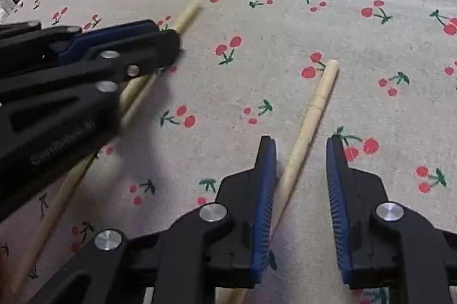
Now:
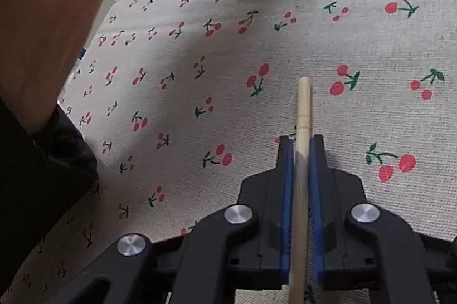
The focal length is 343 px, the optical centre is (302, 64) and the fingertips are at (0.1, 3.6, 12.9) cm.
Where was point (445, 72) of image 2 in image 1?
[411, 76]
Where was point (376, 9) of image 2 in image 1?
[353, 10]
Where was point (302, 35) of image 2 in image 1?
[278, 17]
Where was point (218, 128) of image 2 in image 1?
[181, 89]
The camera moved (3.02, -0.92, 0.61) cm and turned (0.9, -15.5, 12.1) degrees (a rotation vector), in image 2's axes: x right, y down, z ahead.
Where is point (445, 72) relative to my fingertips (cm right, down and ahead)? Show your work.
Match in image 1: (411, 76)
Lens distortion: small
Corrected for the turn = (411, 76) rotated by (-0.9, 15.5, -12.1) degrees = (526, 46)
Parallax in x = 526 − 445 = 81 px
Pixels from centre = 526 − 302 = 224 px
Depth = (focal length × move right − pixels from centre × move ahead) ÷ parallax = (343 × 3.02 − 224 × 0.61) ÷ 81 = (1035.86 − 136.64) ÷ 81 = 899.22 ÷ 81 = 11.1 cm
Right of the camera ≈ 4.9 cm
Down from the camera ≈ 0.3 cm
Offset = (right, down, depth) − fingertips = (4.9, 0.3, 11.1) − (0.1, 3.6, 12.9) = (4.8, -3.3, -1.8) cm
Would closing now pinch that exact spot? no
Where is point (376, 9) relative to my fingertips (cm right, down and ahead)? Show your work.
Match in image 1: (353, 10)
Lens distortion: small
Corrected for the turn = (353, 10) rotated by (-0.9, 15.5, -12.1) degrees = (440, -9)
Parallax in x = 440 − 376 = 64 px
Pixels from centre = 440 − 302 = 138 px
Depth = (focal length × move right − pixels from centre × move ahead) ÷ parallax = (343 × 3.02 − 138 × 0.61) ÷ 64 = (1035.86 − 84.18) ÷ 64 = 951.68 ÷ 64 = 14.9 cm
Right of the camera = (x − centre x) × depth ÷ focal length = (376 − 302) × 14.9 ÷ 343 = 3.2 cm
Down from the camera = (y − centre y) × depth ÷ focal length = (9 − 64) × 14.9 ÷ 343 = -2.4 cm
Offset = (right, down, depth) − fingertips = (3.2, -2.4, 14.9) − (0.1, 3.6, 12.9) = (3.1, -6.0, 2.0) cm
Would closing now pinch that exact spot? no
